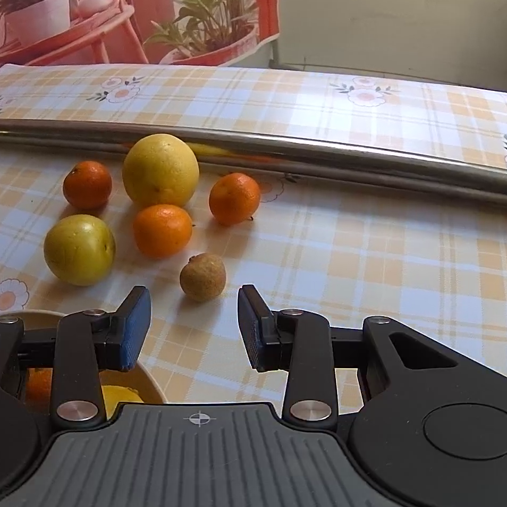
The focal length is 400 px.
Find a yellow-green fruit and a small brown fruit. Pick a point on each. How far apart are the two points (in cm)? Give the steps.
Yellow-green fruit: at (78, 248), depth ≈ 23.7 cm
Small brown fruit: at (202, 277), depth ≈ 22.7 cm
Difference across the image ≈ 7.7 cm
Depth difference = 23.7 − 22.7 = 1.0 cm
Total distance = √(difference across the image² + depth difference²) = √(7.7² + 1.0²) = 7.8 cm
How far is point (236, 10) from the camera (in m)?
1.010
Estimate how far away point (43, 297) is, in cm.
26.0
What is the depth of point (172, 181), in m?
0.264
